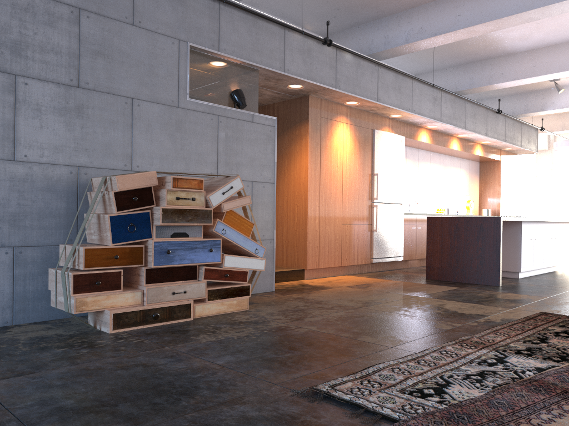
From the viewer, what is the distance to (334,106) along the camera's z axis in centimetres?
760

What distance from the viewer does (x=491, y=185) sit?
1246 centimetres

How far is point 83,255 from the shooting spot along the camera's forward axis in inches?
146

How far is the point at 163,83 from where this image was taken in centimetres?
494

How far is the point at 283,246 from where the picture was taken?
755 centimetres

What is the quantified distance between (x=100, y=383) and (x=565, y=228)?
29.6 feet

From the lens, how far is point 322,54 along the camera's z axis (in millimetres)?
6654

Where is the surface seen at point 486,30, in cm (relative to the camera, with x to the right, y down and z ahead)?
(243, -260, 661)

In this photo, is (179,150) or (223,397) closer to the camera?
(223,397)

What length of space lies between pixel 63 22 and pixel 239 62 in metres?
2.00

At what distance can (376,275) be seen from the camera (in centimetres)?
790

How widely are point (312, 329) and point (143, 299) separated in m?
1.40

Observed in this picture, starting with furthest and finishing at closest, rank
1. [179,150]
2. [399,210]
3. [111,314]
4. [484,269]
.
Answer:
[399,210], [484,269], [179,150], [111,314]

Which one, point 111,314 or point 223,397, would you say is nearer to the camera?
point 223,397

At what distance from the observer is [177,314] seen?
4160 millimetres

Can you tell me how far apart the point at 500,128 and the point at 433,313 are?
7.67 metres

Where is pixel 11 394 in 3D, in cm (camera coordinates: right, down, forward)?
(-144, 84, 242)

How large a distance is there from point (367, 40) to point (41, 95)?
507cm

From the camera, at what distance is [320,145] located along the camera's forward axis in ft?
24.3

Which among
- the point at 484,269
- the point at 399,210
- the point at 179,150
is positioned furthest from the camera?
the point at 399,210

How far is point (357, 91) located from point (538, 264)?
13.9 feet

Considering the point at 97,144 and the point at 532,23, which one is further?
the point at 532,23

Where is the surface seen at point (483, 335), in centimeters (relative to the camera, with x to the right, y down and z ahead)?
(136, 86, 377)
